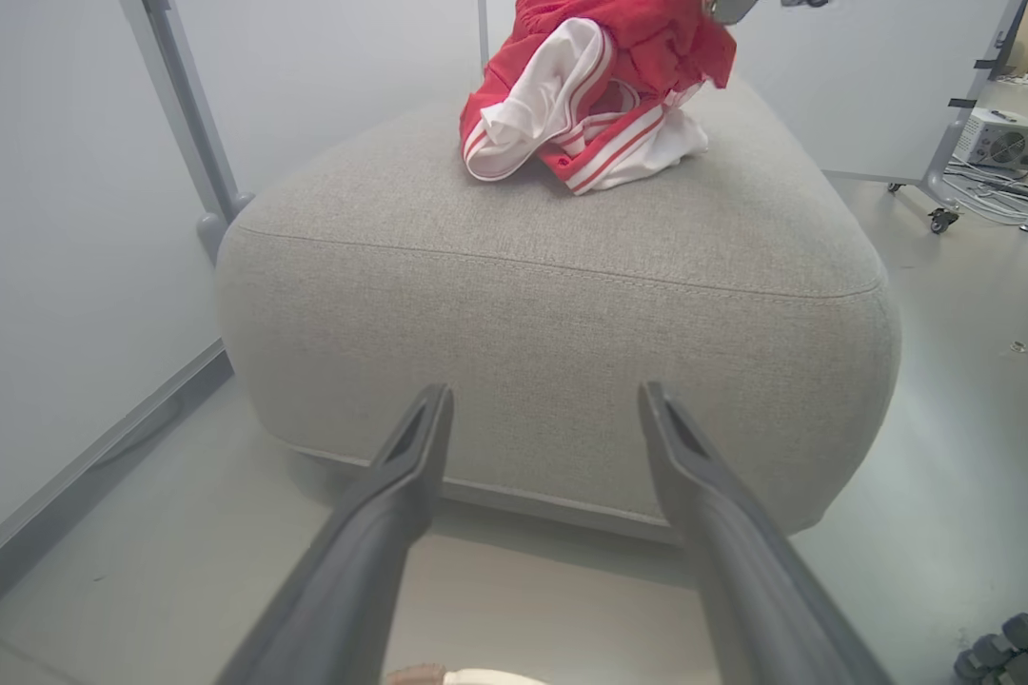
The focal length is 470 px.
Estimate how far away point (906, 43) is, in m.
1.116
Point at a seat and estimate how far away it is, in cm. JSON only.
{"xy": [555, 314], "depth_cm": 31.4}
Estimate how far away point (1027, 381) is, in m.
0.746
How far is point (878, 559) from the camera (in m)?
0.506
